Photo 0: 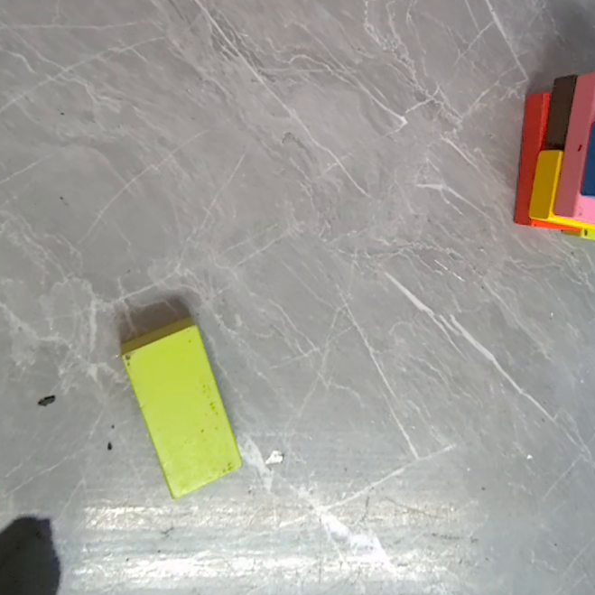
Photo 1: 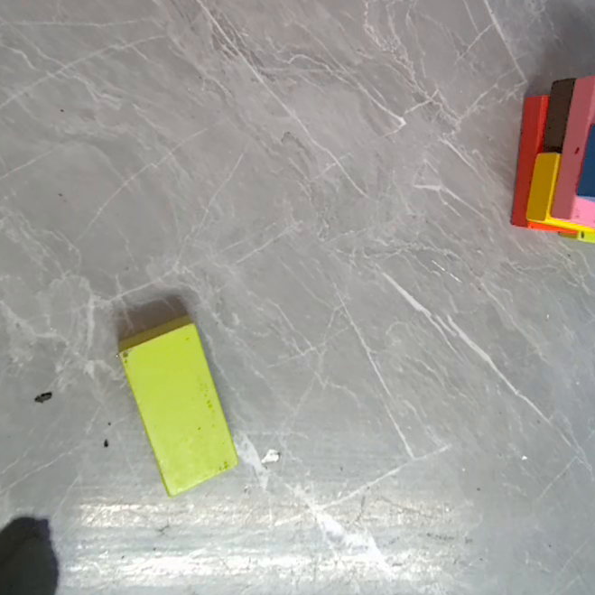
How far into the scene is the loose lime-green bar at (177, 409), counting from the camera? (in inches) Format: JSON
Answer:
{"value_in": 9.5}
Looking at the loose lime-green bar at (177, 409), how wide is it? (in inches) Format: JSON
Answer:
{"value_in": 1.2}
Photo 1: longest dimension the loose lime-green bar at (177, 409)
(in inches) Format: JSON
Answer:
{"value_in": 2.5}
